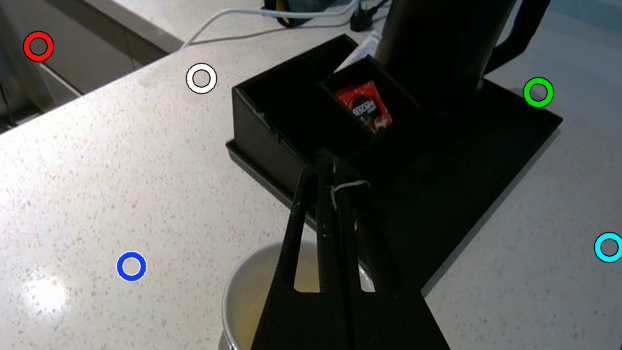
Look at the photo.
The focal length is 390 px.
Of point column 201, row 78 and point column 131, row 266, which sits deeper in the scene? point column 201, row 78
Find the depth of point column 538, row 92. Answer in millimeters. approximately 563 millimetres
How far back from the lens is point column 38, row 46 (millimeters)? approximately 1097 millimetres
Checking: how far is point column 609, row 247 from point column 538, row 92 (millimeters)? approximately 255 millimetres
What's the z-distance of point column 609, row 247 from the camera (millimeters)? approximately 394 millimetres
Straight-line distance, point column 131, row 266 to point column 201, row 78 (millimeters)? approximately 274 millimetres
